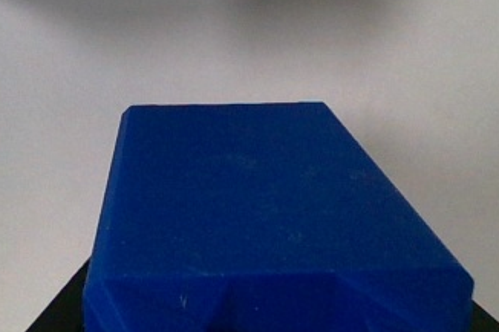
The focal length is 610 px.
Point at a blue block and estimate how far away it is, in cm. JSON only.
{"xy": [277, 311], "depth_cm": 7.0}
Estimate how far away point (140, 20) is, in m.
0.199
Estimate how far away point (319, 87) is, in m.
0.210
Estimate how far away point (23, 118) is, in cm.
20.0
